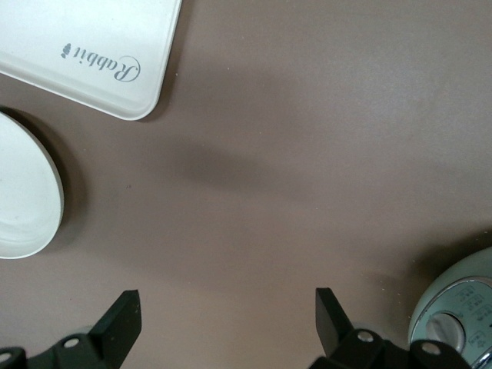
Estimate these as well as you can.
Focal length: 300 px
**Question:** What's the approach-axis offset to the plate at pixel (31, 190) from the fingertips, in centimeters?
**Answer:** 21.4 centimeters.

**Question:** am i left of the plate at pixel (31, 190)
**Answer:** No.

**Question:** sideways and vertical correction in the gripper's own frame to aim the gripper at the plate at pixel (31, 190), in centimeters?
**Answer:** Left by 25.9 centimeters, up by 3.0 centimeters.

